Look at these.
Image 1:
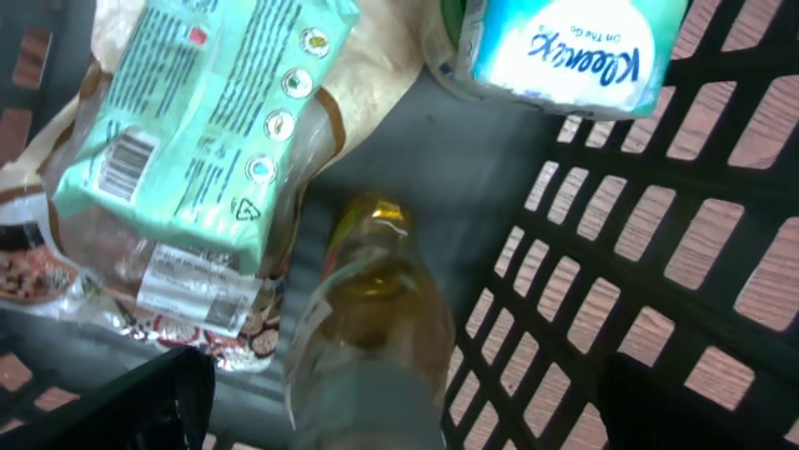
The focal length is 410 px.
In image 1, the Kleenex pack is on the right.
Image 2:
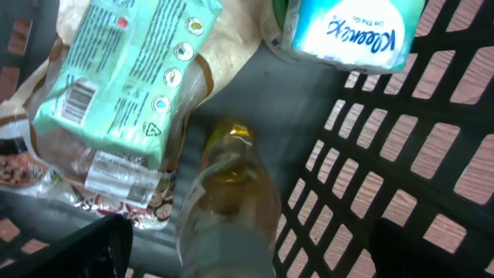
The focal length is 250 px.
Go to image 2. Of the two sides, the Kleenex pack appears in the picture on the right.
